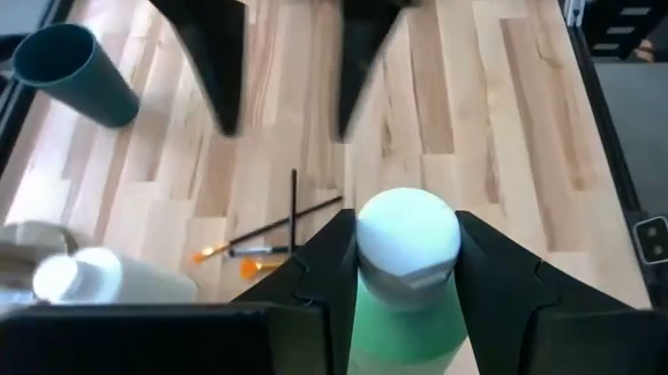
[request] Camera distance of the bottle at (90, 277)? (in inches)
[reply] The depth is 9.7 inches.
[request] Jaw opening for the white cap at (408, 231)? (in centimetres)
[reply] Around 2.5 centimetres across.
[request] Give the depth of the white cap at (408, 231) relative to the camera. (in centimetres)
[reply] The camera is 9.4 centimetres from the white cap at (408, 231).
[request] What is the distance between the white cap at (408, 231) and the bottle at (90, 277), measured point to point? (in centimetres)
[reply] 25.6 centimetres or so.
